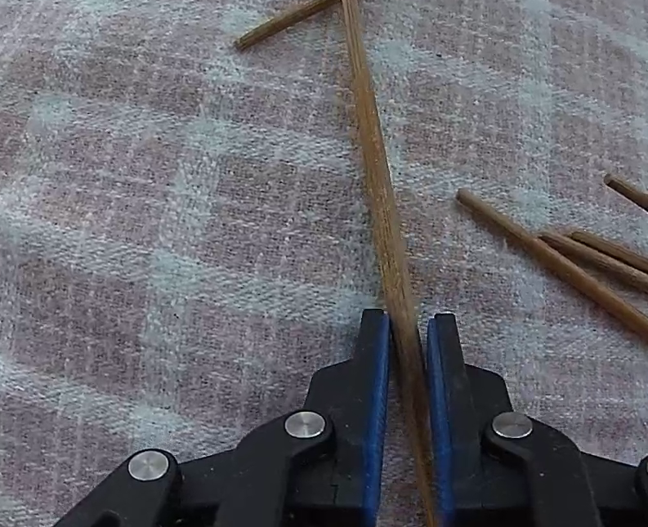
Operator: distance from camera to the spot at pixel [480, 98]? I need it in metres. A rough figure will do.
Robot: 0.14 metres
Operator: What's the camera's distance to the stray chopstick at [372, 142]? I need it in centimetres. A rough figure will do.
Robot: 14 centimetres
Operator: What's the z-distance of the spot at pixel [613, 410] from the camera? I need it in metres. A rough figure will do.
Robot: 0.13 metres
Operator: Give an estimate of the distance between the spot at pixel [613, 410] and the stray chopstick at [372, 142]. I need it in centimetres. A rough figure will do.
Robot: 11 centimetres
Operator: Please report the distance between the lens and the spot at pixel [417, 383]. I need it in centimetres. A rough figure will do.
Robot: 12 centimetres
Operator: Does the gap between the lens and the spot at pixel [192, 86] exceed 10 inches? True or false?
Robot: False
